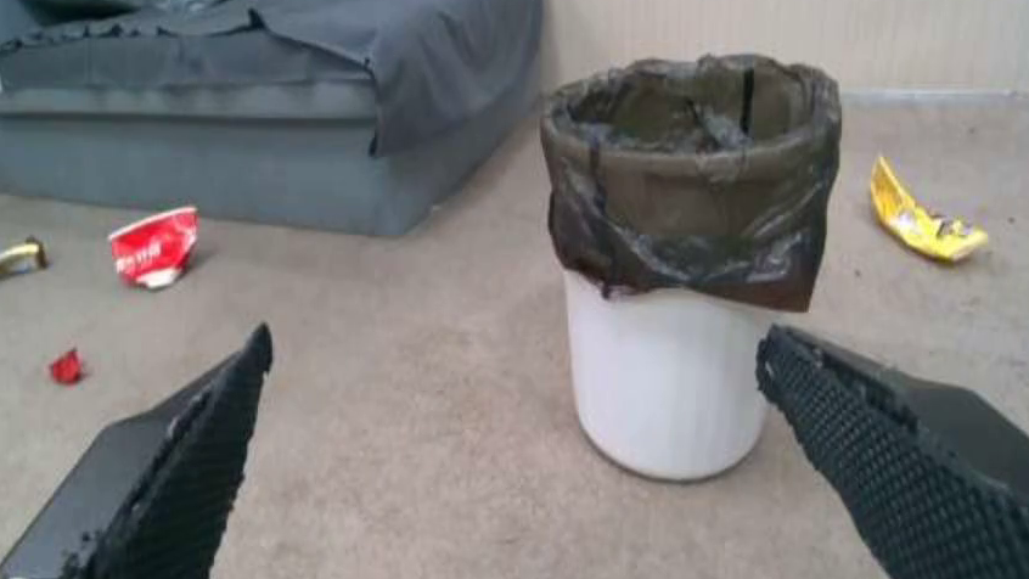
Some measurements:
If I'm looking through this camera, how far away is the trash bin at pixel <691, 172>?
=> Around 48 centimetres.
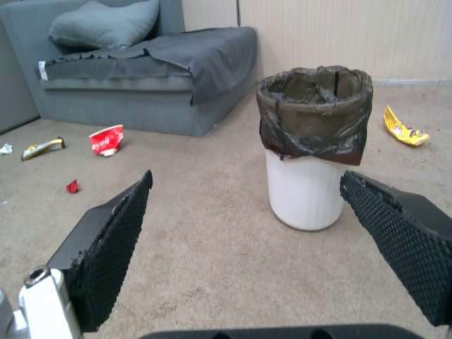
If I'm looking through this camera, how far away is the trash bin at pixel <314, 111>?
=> Around 48 centimetres.
